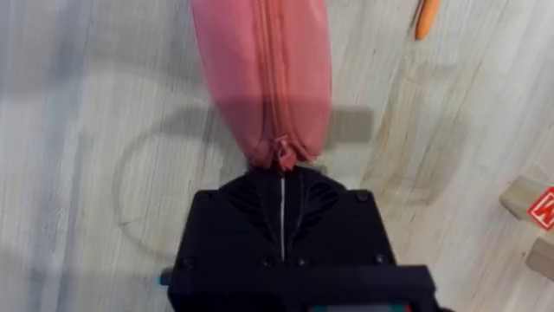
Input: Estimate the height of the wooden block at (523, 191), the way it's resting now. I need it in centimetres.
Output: 2.6cm
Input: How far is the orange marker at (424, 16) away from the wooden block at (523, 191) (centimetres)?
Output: 17.0cm
